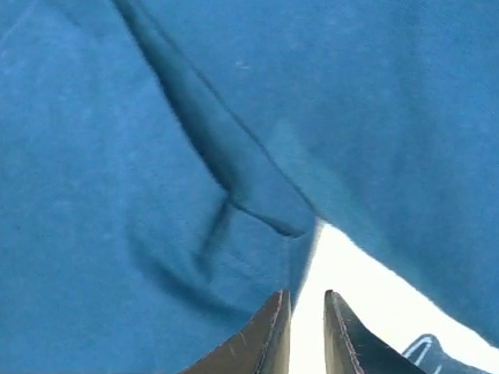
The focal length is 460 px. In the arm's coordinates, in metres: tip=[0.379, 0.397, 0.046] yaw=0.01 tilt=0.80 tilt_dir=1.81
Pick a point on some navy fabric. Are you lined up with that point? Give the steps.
Navy fabric: pixel (147, 126)
Spot straight below the gripper: (323, 287)
Offset right in the picture ≈ -0.070 m
Offset up in the picture ≈ 0.064 m
Picture right, in the arm's axes = (cos(yaw), sin(yaw)) = (cos(0.01), sin(0.01)) = (1.000, 0.010)
Picture up, in the arm's axes = (-sin(yaw), cos(yaw)) = (-0.010, 1.000)
Move = offset right × picture right + offset up × picture up = -0.070 × (1.000, 0.010) + 0.064 × (-0.010, 1.000) = (-0.071, 0.063) m
Target = tip + move = (0.379, 0.397) + (-0.071, 0.063) = (0.308, 0.460) m
Length of the move = √((-0.071)² + 0.063²) = 0.095 m
Lined up (within 0.02 m)? 0.095 ≥ 0.02, so no
